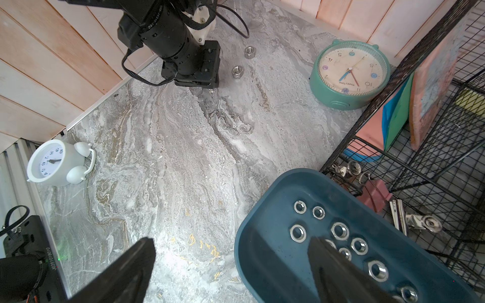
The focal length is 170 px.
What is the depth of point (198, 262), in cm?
27.6
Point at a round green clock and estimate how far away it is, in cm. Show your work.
Position in the image: (351, 73)
Endpoints: (343, 110), (356, 41)
Size in pixels = √((356 − 343)² + (110 − 41)²) = 70 px
Real size ≈ 12.7 cm
Depth = focal length × real size / size in pixels = 170 × 12.7 / 70 = 30.8 cm
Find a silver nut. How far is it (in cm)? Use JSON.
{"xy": [250, 51], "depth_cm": 41.1}
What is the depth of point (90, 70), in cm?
41.5
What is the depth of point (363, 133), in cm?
25.4
